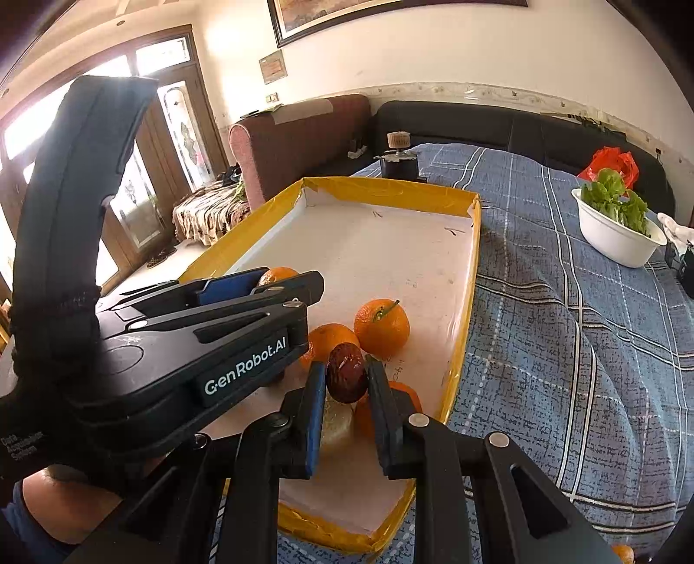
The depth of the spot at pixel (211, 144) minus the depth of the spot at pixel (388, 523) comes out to 2.36 meters.
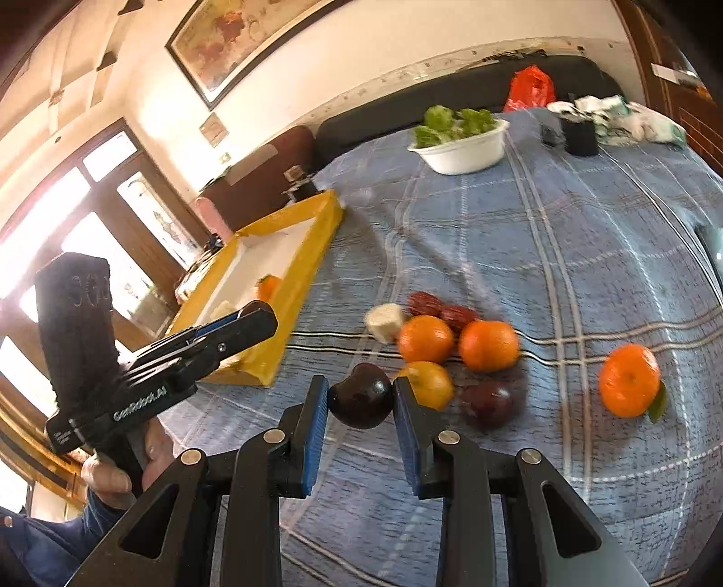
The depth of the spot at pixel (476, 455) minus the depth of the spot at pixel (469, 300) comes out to -0.13 meters.
